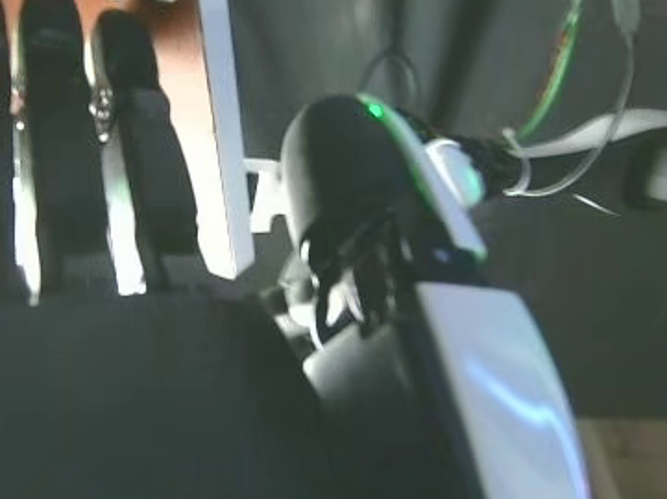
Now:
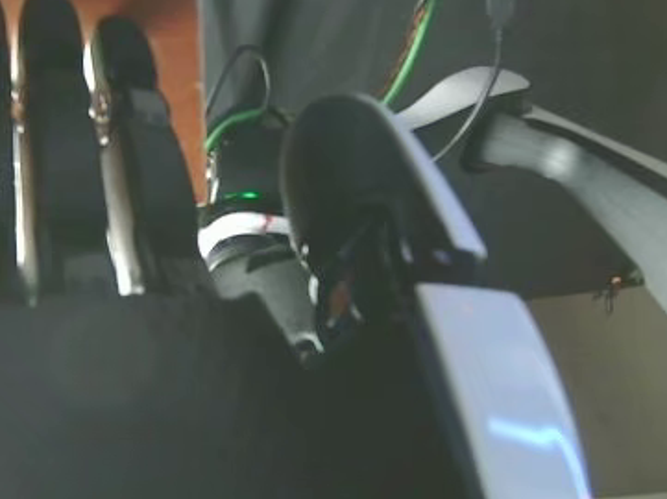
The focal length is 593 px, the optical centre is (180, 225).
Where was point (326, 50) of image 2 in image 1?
[493, 126]
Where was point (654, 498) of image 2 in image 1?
out of view
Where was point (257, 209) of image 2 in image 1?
hidden
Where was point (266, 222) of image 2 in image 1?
hidden
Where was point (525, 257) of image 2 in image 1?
out of view
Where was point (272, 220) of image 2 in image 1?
hidden
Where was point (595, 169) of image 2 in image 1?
out of view
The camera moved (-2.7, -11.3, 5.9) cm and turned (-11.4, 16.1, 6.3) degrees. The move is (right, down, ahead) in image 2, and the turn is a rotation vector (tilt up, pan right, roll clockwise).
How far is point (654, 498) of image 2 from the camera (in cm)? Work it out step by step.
In image 1: out of view, so can't triangulate
Estimated depth ≈ 191.7 cm
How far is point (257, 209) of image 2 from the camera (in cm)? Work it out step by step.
In image 1: hidden, so can't triangulate
Estimated depth ≈ 34.4 cm
